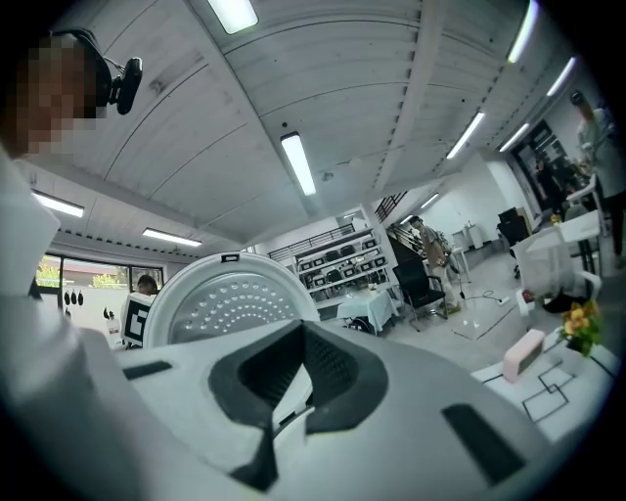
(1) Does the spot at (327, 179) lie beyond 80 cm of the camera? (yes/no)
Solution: yes
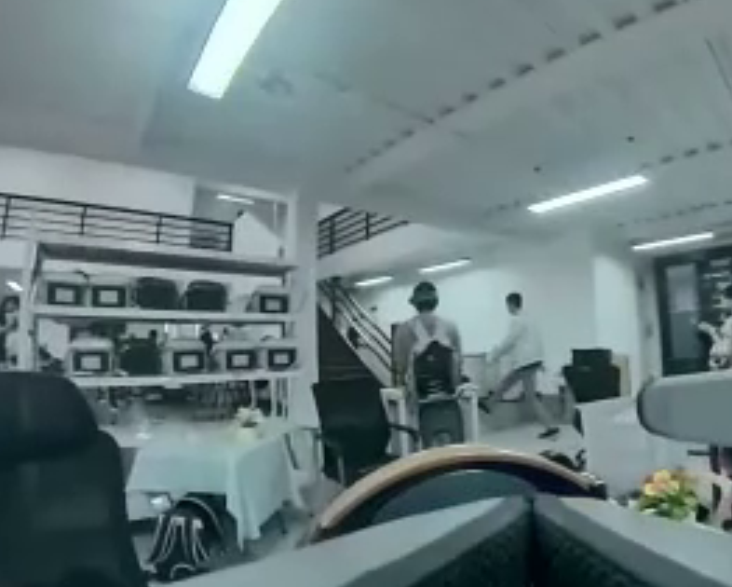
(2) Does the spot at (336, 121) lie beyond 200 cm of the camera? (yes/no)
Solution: yes
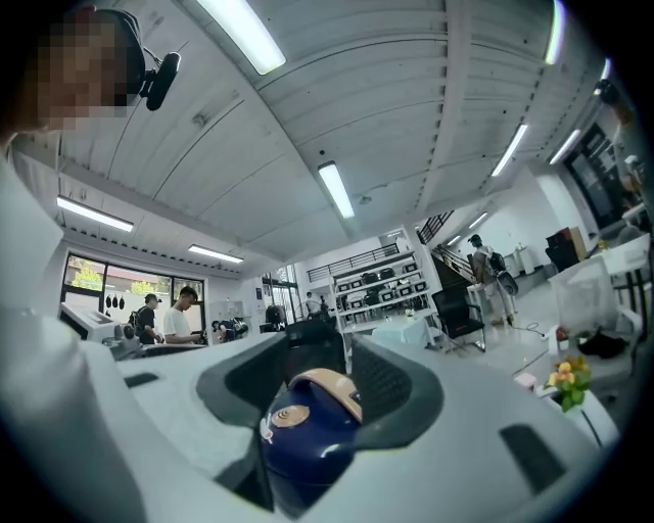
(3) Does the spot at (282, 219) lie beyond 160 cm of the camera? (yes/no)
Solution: yes
